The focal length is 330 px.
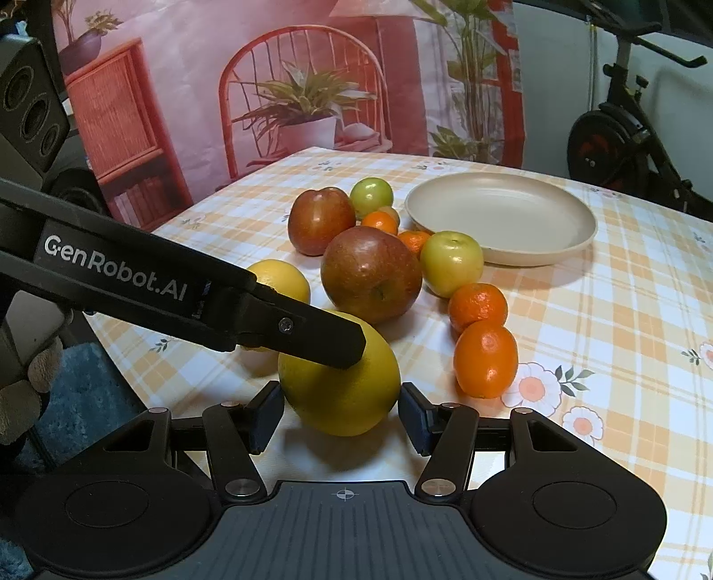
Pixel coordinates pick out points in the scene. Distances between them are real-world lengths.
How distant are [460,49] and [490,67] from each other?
0.398 ft

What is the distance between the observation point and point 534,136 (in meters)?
1.134

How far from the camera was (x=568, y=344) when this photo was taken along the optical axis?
7.06 inches

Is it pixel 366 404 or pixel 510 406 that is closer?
pixel 366 404

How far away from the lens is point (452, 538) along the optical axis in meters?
0.043

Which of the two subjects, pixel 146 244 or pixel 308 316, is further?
pixel 308 316

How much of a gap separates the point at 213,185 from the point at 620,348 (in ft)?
2.648

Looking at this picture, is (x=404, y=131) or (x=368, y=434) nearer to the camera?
(x=368, y=434)

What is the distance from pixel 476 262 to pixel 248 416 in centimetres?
17.4

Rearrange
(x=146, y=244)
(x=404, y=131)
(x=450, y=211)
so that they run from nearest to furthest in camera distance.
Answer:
(x=146, y=244), (x=450, y=211), (x=404, y=131)

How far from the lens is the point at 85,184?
0.882m

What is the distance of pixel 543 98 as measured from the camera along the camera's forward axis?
1.024 metres

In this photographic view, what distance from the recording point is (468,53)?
0.672m

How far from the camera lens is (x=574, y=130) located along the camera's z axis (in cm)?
101.5

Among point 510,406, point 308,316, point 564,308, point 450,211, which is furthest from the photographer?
point 450,211

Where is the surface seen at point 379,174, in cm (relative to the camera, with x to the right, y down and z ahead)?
(5.8, -20.7, 47.0)

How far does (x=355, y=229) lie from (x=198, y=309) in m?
0.157

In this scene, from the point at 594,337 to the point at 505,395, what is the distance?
87mm

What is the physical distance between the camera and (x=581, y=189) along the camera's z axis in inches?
14.04

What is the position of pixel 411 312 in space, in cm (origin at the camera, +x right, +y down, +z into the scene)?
(4.9, 0.1, 23.0)

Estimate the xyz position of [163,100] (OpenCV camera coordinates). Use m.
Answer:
(-0.391, -0.466, 0.545)

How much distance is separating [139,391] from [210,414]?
172mm

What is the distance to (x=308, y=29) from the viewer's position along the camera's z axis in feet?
1.803
